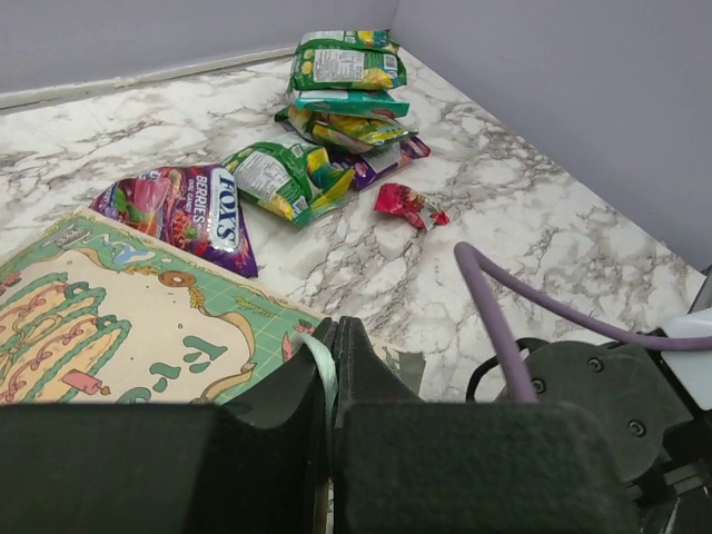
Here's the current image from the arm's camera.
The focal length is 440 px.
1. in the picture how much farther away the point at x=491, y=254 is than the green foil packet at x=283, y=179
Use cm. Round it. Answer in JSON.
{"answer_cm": 9}
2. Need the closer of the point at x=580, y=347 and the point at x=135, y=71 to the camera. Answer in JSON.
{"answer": "point at x=580, y=347"}
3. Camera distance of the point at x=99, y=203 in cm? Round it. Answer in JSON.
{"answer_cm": 41}
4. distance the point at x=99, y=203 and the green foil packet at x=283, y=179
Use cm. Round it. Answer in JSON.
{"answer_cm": 18}
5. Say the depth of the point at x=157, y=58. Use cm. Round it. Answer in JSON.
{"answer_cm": 61}
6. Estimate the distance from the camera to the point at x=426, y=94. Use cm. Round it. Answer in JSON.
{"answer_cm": 77}
